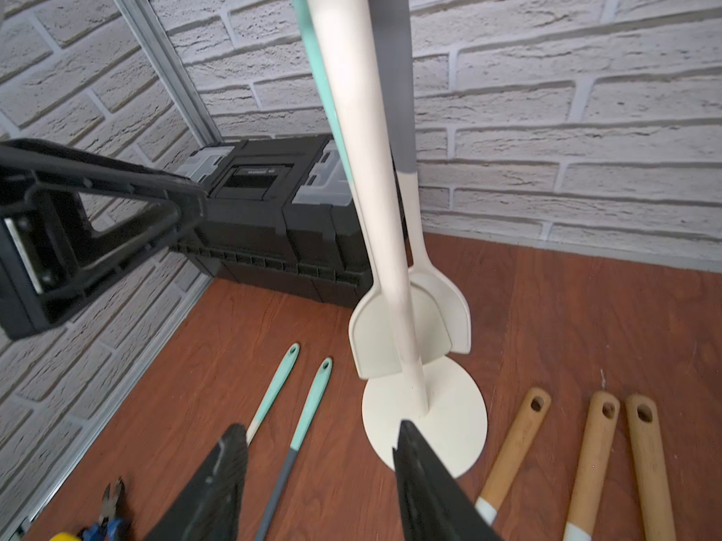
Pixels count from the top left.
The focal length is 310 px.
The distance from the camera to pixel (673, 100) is 34.8 cm.
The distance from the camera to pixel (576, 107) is 37.9 cm.
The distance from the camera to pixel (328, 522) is 33.6 cm.
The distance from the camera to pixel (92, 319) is 47.5 cm.
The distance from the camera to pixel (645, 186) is 41.8 cm.
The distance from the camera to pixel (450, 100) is 41.9 cm.
